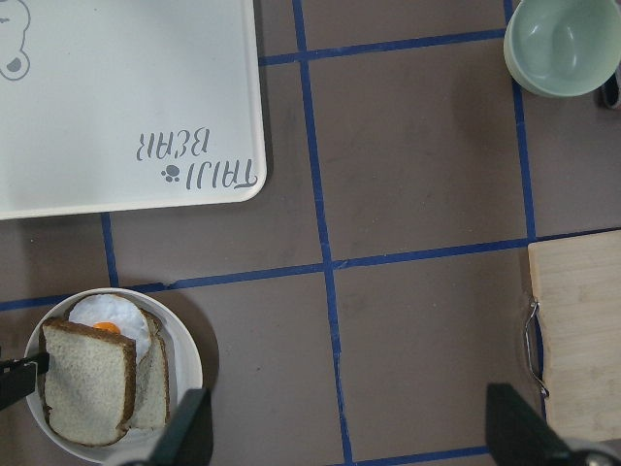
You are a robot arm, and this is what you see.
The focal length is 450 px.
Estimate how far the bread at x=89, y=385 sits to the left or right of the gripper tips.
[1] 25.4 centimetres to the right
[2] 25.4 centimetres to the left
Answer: [2]
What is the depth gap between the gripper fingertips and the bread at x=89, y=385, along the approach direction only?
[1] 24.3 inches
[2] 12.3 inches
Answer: [2]
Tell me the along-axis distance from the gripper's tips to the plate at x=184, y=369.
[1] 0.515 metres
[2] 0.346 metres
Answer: [2]
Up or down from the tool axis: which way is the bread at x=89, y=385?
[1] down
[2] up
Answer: [1]
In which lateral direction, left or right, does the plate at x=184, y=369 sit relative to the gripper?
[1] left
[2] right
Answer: [1]
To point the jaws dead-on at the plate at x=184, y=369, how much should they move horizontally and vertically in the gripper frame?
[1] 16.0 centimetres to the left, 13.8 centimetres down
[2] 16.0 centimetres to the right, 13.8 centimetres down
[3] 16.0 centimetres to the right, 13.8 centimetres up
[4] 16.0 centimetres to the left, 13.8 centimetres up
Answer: [1]
